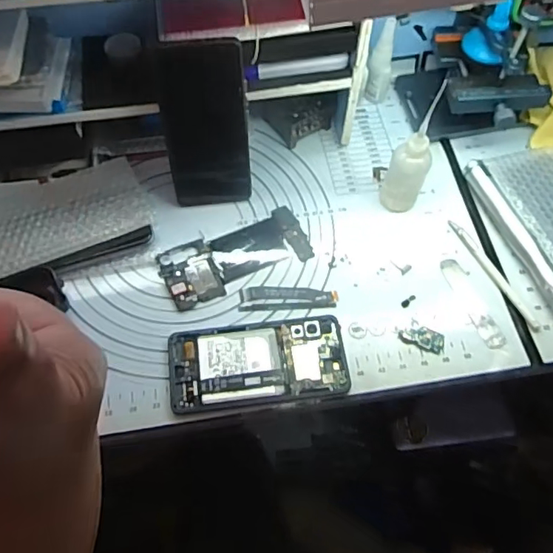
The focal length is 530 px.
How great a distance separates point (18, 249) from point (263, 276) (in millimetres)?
226

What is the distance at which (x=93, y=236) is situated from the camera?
0.495 metres

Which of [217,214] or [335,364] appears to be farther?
[217,214]

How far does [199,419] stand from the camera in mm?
440

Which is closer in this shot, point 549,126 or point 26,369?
point 26,369

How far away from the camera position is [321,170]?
22.42 inches

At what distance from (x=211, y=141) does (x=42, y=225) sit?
0.179 metres

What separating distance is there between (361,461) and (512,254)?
554 mm

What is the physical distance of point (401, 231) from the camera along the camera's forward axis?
1.759ft

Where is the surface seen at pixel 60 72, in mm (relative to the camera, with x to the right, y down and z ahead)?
(-192, -182, 474)

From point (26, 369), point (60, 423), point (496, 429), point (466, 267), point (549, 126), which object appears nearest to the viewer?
point (26, 369)

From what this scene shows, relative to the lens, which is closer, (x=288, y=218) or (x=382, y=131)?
(x=288, y=218)

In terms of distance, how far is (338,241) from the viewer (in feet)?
1.732

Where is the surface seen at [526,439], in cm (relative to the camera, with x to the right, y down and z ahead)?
(46.4, 30.2, 98.5)

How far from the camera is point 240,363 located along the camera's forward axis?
1.507 feet

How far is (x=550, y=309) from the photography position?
49.5 centimetres

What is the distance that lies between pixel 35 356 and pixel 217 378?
32.0cm

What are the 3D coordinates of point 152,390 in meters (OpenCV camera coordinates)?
(-0.106, 0.098, 0.454)

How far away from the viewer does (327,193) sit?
1.824 ft

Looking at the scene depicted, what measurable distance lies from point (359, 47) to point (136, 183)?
247 mm

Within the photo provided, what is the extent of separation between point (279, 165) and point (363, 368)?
236 mm

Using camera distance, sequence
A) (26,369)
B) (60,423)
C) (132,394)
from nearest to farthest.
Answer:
(26,369)
(60,423)
(132,394)

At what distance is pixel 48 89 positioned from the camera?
18.00 inches
